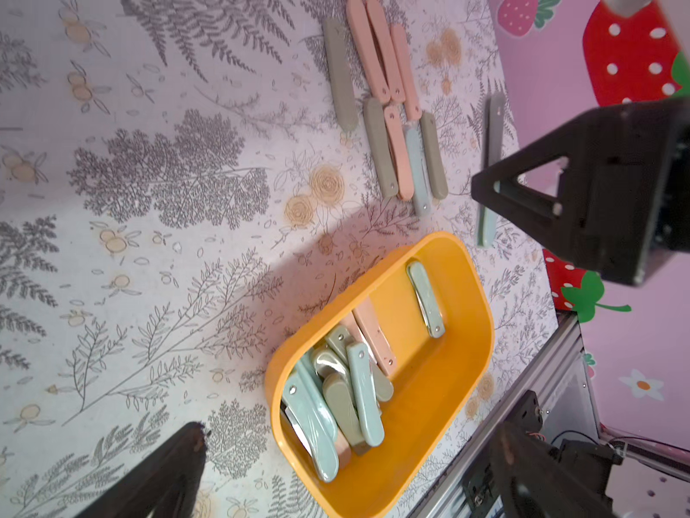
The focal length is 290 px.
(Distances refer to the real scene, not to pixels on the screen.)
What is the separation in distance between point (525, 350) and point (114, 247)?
55.4cm

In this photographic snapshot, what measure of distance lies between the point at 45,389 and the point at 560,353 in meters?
0.693

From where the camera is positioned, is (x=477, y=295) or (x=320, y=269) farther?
(x=477, y=295)

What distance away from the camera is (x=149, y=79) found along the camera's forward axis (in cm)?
22.4

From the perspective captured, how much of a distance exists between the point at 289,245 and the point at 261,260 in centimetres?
2.9

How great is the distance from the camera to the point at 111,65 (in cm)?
21.3

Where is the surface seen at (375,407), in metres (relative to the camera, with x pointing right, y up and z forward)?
(0.030, -0.135, 0.274)

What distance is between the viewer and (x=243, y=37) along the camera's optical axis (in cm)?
25.9

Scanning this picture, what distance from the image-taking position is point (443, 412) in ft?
0.950

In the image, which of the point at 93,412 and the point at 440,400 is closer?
the point at 93,412

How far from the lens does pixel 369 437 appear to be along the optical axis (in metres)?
0.270

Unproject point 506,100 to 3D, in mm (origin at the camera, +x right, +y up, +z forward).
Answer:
(258, 234, 457)

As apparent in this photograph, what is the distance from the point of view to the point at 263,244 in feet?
0.858

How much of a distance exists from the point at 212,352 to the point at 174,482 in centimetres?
17.7

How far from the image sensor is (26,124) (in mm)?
191

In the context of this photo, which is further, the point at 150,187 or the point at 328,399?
the point at 328,399

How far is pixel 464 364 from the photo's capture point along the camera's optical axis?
12.78 inches

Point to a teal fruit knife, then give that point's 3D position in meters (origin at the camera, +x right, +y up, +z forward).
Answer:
(495, 130), at (0.231, 0.182, 0.439)
